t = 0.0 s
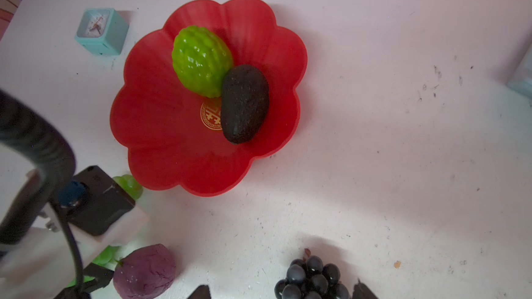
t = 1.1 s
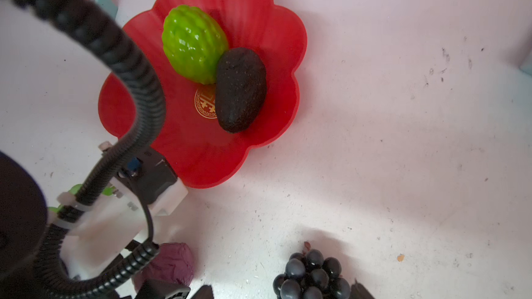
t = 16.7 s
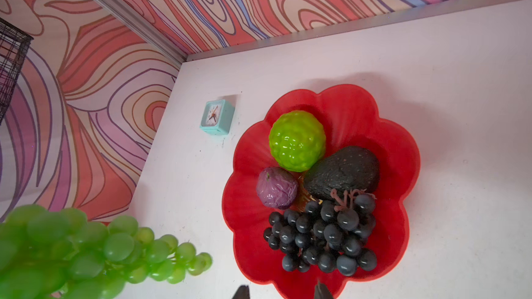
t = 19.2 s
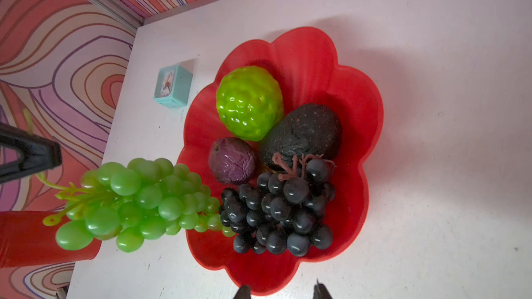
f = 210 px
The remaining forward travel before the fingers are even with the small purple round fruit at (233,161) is fifteen centimetres.
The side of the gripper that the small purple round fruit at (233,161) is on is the left.
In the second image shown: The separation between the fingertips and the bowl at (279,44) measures twenty-five centimetres.
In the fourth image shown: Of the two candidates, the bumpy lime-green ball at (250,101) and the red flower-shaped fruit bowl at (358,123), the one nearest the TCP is the red flower-shaped fruit bowl.
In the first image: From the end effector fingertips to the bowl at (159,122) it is thirty centimetres.
